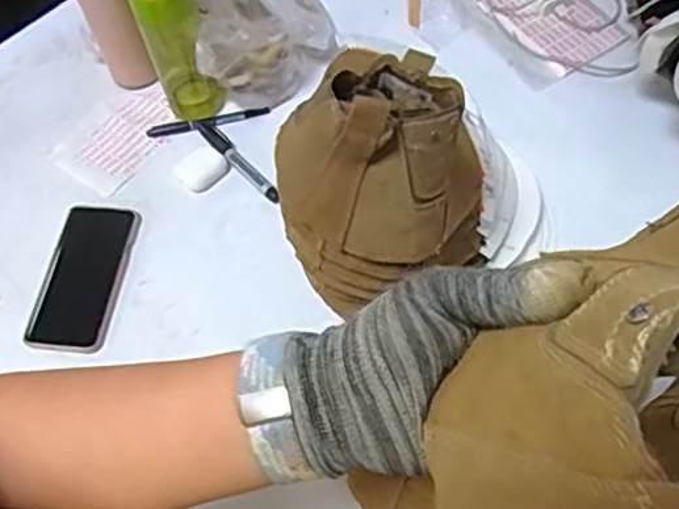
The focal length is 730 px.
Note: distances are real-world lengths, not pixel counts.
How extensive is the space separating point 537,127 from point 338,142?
16.55 inches

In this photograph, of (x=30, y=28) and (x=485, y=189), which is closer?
(x=485, y=189)

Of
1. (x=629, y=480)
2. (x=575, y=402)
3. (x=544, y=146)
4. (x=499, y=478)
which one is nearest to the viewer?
(x=629, y=480)

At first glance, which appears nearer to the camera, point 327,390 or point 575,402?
point 575,402

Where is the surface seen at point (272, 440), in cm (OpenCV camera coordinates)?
(-2.9, 8.0, 31.6)

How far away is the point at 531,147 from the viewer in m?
0.825

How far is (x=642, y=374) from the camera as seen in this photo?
19.5 cm

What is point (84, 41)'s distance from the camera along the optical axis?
93.2 cm

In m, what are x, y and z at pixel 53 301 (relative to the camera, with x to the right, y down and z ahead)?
(-0.300, 0.049, 0.776)

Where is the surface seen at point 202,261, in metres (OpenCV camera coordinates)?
(-0.146, 0.008, 0.791)

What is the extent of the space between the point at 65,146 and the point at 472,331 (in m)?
0.711

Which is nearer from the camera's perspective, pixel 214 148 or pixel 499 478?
pixel 499 478

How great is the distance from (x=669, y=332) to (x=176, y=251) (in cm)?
66.3

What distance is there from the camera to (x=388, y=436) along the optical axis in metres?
0.302

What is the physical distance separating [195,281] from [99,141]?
0.757 ft

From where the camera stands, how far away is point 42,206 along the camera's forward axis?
829 millimetres

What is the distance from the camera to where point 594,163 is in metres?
0.819

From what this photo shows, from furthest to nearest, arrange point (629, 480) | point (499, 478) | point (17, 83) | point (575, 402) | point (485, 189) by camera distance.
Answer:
1. point (17, 83)
2. point (485, 189)
3. point (499, 478)
4. point (575, 402)
5. point (629, 480)

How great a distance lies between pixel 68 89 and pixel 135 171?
0.550 ft

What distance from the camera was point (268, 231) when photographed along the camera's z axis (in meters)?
0.798

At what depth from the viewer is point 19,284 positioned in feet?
2.584

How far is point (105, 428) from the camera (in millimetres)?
340

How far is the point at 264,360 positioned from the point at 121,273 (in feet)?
1.656
